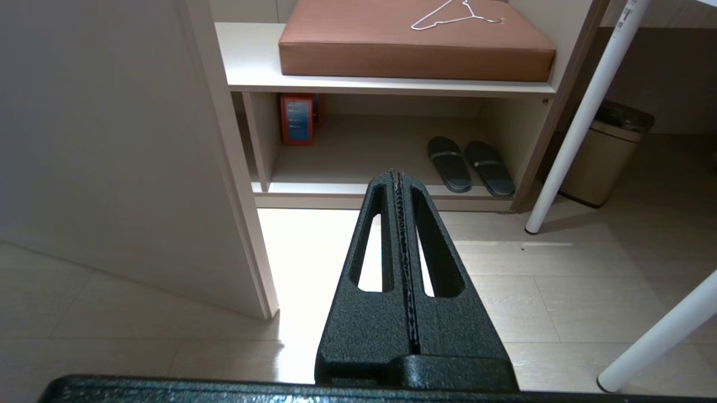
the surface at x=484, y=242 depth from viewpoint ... 1.063 m.
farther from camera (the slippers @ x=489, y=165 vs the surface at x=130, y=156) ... The slippers @ x=489, y=165.
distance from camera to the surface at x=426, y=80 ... 0.912 m.
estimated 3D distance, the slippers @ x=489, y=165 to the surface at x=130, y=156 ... 0.994 m.
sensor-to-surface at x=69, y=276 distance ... 0.955 m.
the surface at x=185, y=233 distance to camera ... 0.719 m.
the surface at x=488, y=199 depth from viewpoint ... 1.129 m.
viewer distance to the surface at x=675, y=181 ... 1.266 m.
